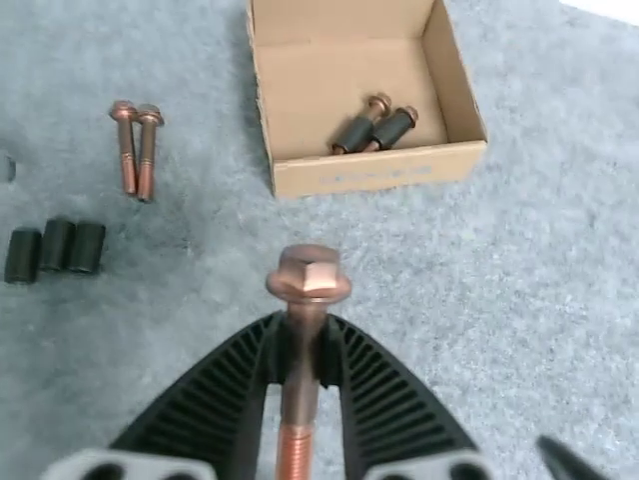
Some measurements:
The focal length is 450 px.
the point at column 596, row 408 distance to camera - 311 mm
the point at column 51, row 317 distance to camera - 296 mm
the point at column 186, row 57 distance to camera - 376 mm
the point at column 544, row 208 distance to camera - 361 mm
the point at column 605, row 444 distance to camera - 304 mm
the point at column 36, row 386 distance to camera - 281 mm
